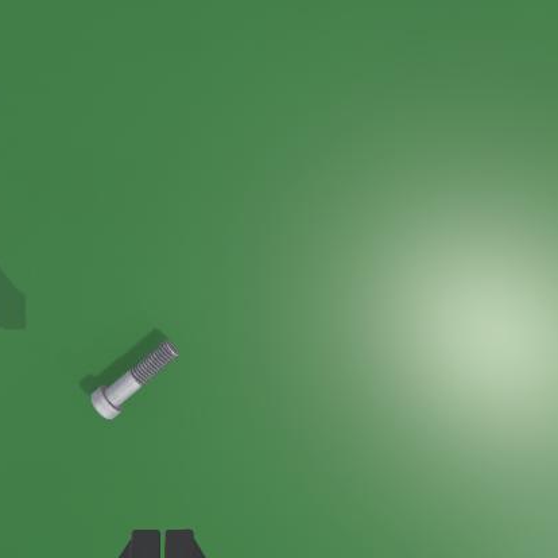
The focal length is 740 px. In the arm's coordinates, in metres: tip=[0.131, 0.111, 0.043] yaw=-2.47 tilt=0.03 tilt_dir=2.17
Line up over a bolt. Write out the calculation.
Bolt: at (132, 380)
Spot straight below the gripper: (167, 397)
Error right in the picture ≈ -0.010 m
Error up in the picture ≈ 0.009 m
Picture right, in the arm's axes = (cos(yaw), sin(yaw)) = (cos(-2.47), sin(-2.47)) = (-0.783, -0.622)
Picture up, in the arm's axes = (-sin(yaw), cos(yaw)) = (0.622, -0.783)
Move = error right · picture right + error up · picture up = -0.010 · (-0.783, -0.622) + 0.009 · (0.622, -0.783) = (0.013, -0.001) m
Target = tip + move = (0.131, 0.111) + (0.013, -0.001) = (0.144, 0.110) m
Length of the move = √(0.013² + (-0.001)²) = 0.013 m
Lined up to begin with (within 0.02 m)? 0.013 < 0.02, so yes
